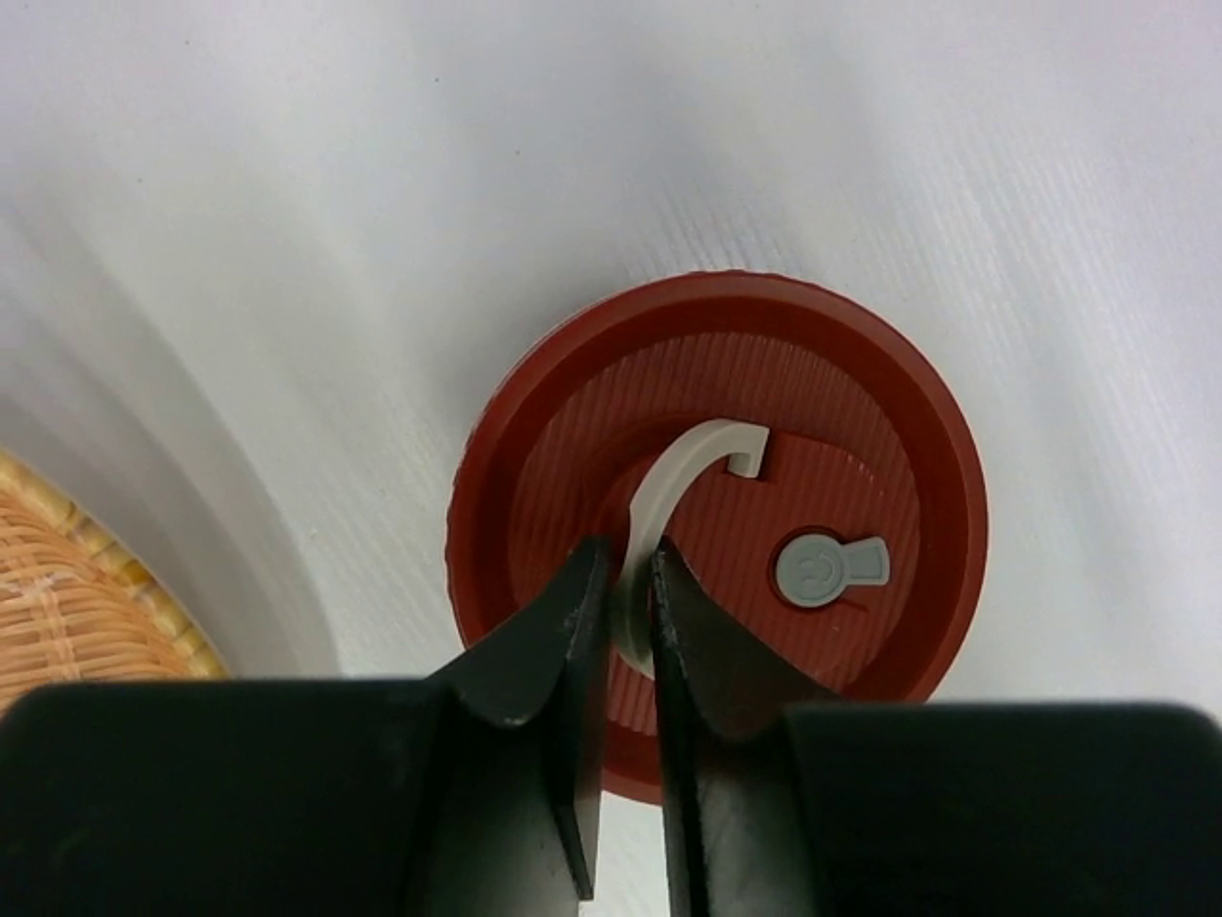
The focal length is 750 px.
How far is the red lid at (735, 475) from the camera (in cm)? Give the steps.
Real size ≈ 10.8 cm
Edge pixels: (471, 439), (983, 510)
Size in the image = √((983 − 471)² + (510 − 439)²) = 517 px
Depth = focal length × real size / size in the image = 750 × 10.8 / 517 = 15.7 cm
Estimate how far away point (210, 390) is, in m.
0.196
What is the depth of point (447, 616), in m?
0.214
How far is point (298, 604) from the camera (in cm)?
20.8
